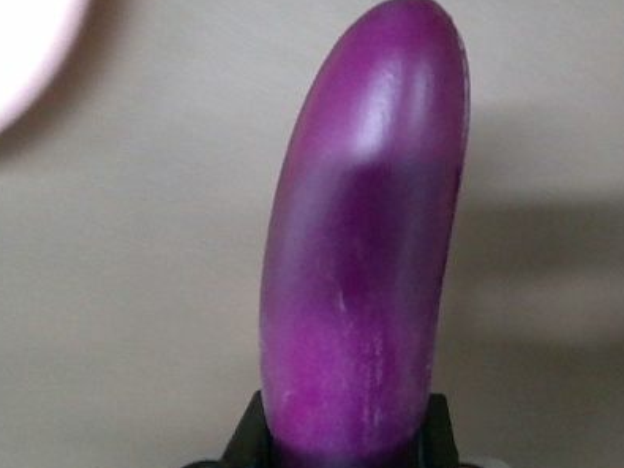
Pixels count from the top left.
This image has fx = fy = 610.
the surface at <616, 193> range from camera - 0.22 metres
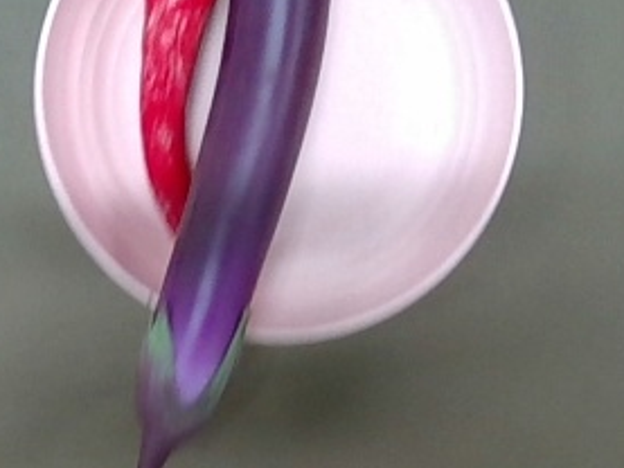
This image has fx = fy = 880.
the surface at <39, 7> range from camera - 0.37 metres
